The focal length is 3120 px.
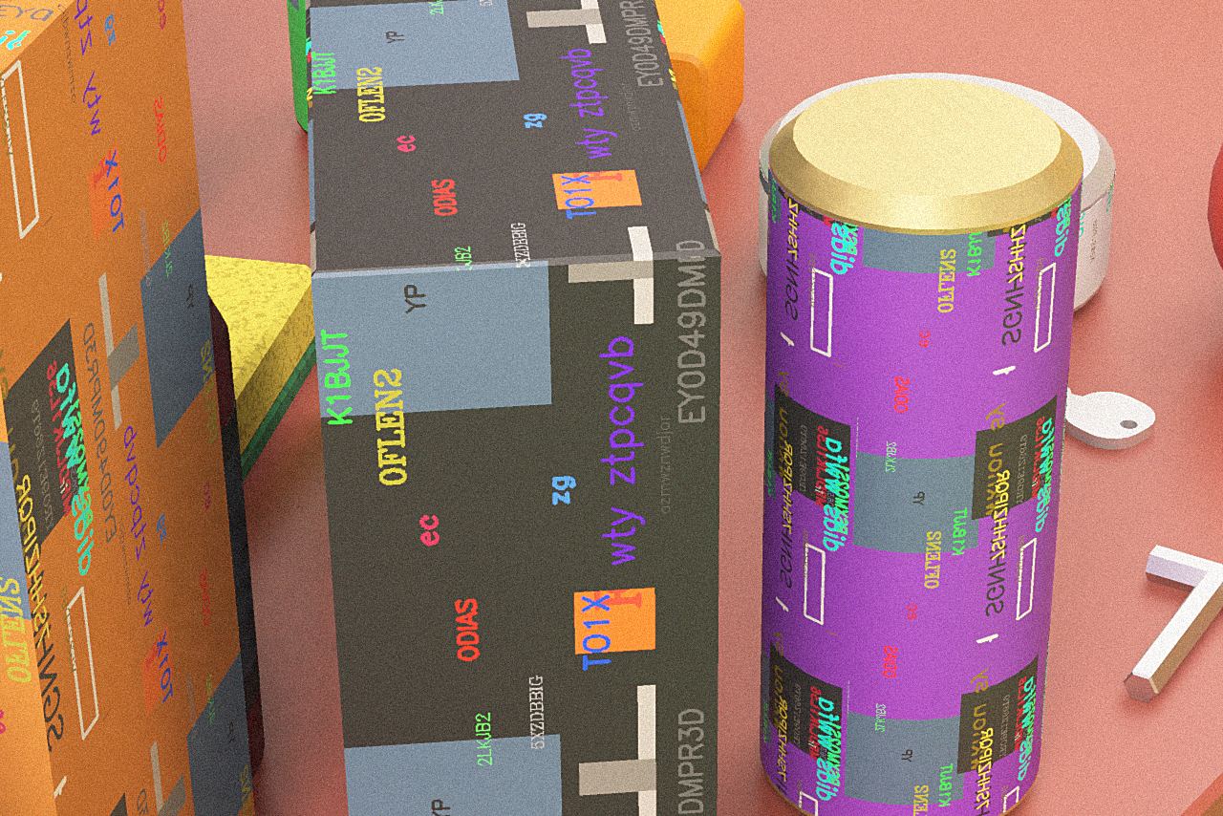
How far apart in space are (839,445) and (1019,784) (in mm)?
85

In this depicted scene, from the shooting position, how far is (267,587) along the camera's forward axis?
651 millimetres

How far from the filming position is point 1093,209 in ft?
2.390

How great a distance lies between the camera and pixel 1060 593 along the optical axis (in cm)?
64.5

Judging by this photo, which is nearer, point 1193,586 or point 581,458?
point 581,458

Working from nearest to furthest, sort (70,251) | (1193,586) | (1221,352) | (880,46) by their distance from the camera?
(70,251) → (1193,586) → (1221,352) → (880,46)

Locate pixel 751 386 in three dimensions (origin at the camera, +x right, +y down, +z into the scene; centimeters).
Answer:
(3.2, -0.5, 71.8)

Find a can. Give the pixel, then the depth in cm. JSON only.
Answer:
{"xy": [913, 445], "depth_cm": 52.7}

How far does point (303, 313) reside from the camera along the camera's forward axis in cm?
71.4

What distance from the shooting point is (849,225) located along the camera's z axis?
1.672 feet

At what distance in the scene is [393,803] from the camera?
1.609ft

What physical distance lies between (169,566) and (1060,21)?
0.467 metres

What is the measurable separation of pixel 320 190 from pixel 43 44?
0.188ft

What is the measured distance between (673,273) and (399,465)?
0.164ft

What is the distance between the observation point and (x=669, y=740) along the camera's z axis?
0.489 metres

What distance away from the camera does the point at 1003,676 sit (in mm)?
558

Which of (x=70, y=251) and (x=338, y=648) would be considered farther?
(x=338, y=648)

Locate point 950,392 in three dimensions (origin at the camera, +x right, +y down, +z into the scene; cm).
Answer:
(5.7, -0.3, 52.2)
